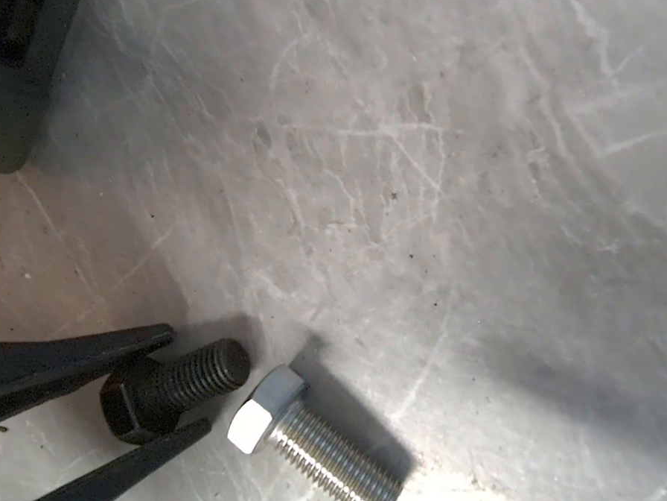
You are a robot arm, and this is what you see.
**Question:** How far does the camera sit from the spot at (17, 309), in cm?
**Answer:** about 21.6 cm

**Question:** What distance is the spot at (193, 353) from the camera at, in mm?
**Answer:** about 165 mm

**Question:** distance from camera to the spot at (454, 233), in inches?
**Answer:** about 5.4 in

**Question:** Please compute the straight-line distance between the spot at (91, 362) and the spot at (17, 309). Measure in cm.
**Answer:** about 7.8 cm

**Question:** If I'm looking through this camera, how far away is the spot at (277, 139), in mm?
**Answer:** about 162 mm

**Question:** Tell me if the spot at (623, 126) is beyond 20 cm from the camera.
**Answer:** no

